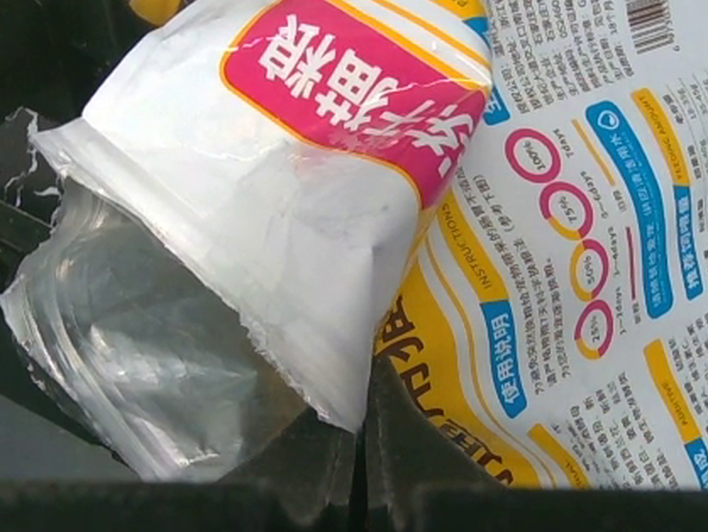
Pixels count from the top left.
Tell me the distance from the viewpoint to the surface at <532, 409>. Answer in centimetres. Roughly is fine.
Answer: About 16 cm.
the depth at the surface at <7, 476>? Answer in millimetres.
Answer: About 566 mm.
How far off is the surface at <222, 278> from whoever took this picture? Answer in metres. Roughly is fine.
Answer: About 0.11 m.
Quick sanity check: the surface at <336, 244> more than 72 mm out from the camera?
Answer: Yep.
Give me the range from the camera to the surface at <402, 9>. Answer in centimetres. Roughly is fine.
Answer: About 13 cm.
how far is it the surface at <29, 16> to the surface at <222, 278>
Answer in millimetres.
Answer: About 264 mm.
